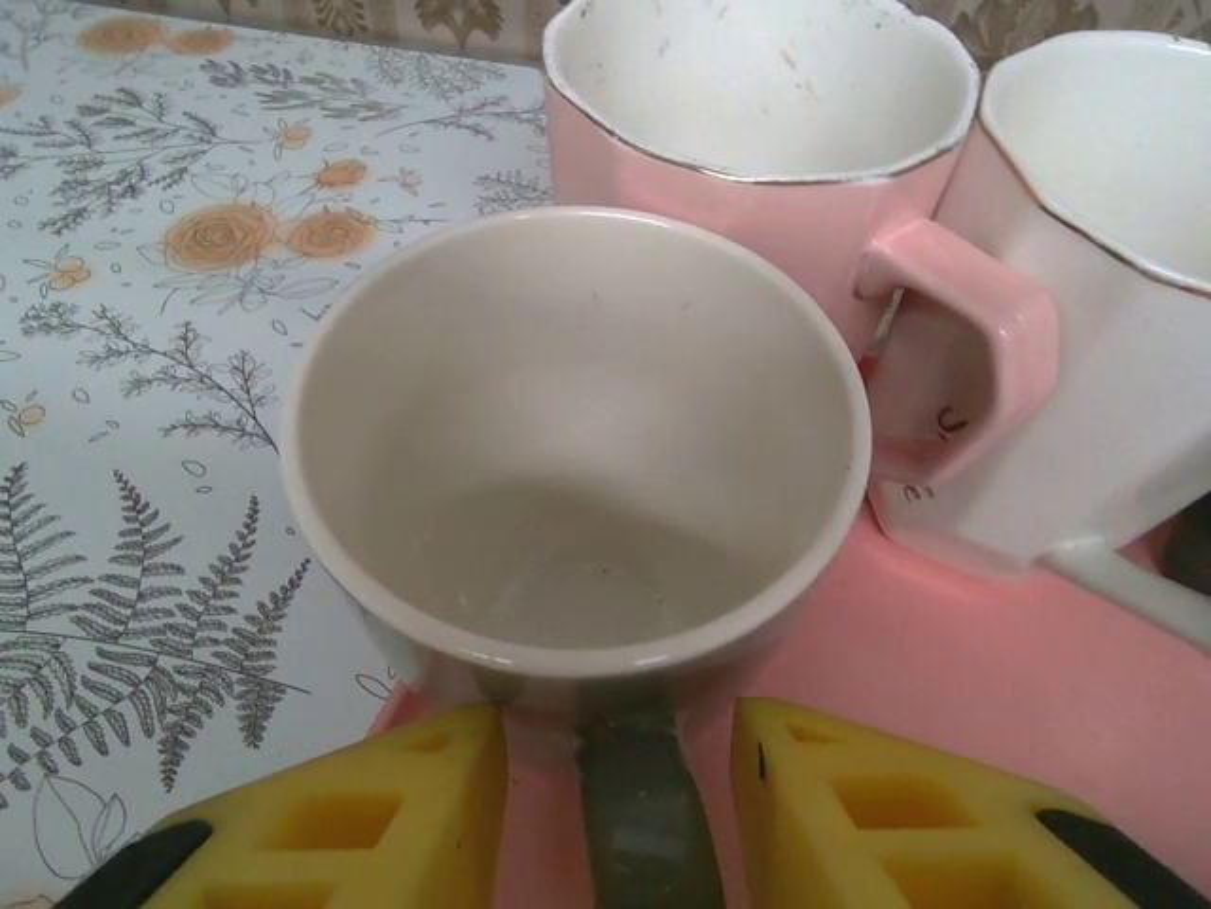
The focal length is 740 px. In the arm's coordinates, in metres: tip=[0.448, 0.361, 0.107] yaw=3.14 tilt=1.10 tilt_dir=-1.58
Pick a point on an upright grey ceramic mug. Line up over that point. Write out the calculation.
Upright grey ceramic mug: at (570, 436)
Where the gripper would land: (620, 735)
Gap right in the image ≈ -0.008 m
Gap up in the image ≈ 0.065 m
Image right, in the arm's axes = (cos(yaw), sin(yaw)) = (cos(3.14), sin(3.14)) = (-1.000, 0.002)
Image up, in the arm's axes = (-sin(yaw), cos(yaw)) = (-0.002, -1.000)
Move = gap right × image right + gap up × image up = -0.008 × (-1.000, 0.002) + 0.065 × (-0.002, -1.000) = (0.008, -0.065) m
New position = tip + move = (0.448, 0.361) + (0.008, -0.065) = (0.456, 0.296) m
Distance to move = √(0.008² + (-0.065)²) = 0.065 m
Lined up before moving (within 0.02 m)? 0.065 ≥ 0.02, so no
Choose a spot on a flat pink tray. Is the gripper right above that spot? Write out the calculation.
Flat pink tray: at (1060, 663)
Where the gripper would land: (620, 735)
Gap right in the image ≈ 0.115 m
Gap up in the image ≈ 0.042 m
Image right, in the arm's axes = (cos(yaw), sin(yaw)) = (cos(3.14), sin(3.14)) = (-1.000, 0.002)
Image up, in the arm's axes = (-sin(yaw), cos(yaw)) = (-0.002, -1.000)
Move = gap right × image right + gap up × image up = 0.115 × (-1.000, 0.002) + 0.042 × (-0.002, -1.000) = (-0.115, -0.042) m
New position = tip + move = (0.448, 0.361) + (-0.115, -0.042) = (0.333, 0.319) m
Distance to move = √((-0.115)² + (-0.042)²) = 0.122 m
Lined up (within 0.02 m)? 0.122 ≥ 0.02, so no
